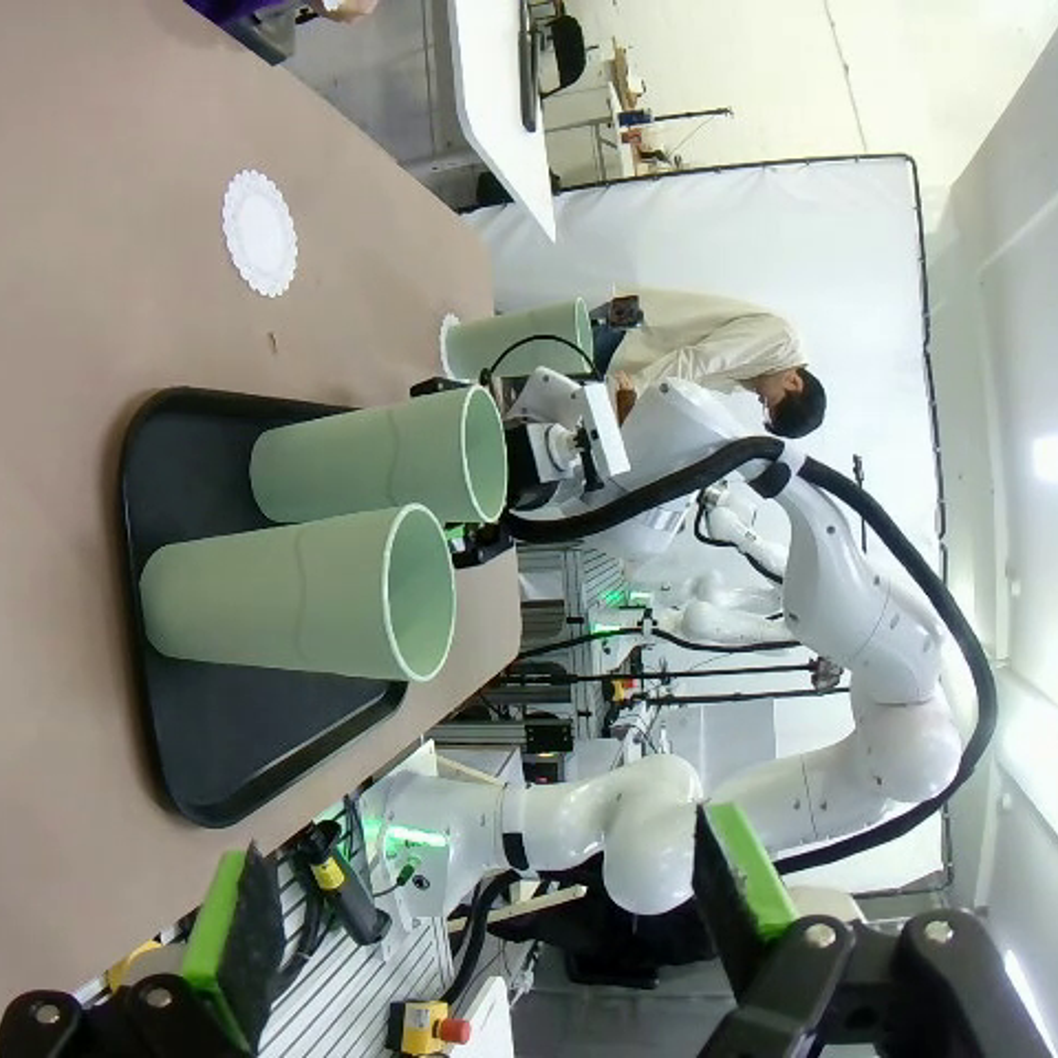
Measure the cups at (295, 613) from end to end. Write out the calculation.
Physical span ≈ 17.0 cm
Endpoints: (148, 638), (455, 587)
Apparent span = √((455 − 148)² + (638 − 587)²) = 311 px
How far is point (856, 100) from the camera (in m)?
3.252
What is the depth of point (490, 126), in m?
1.247
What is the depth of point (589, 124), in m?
3.579
